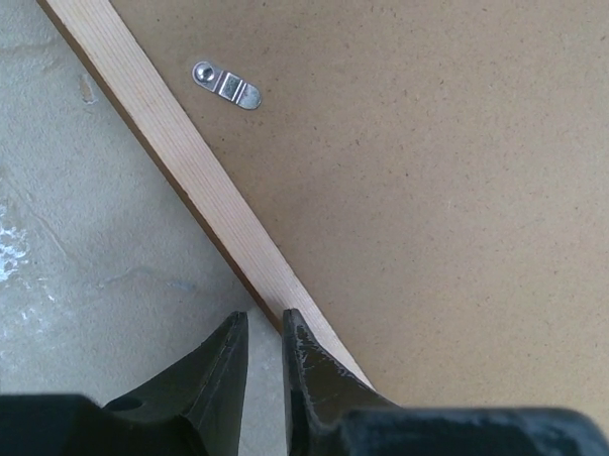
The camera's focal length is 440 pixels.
Lateral offset direction of the brown backing board at <465, 160> relative to the TCP: left or right? -> Right
How far must I push the gripper forward so the fingertips line up with the brown backing board at <465, 160> (mm)? -> 67 mm
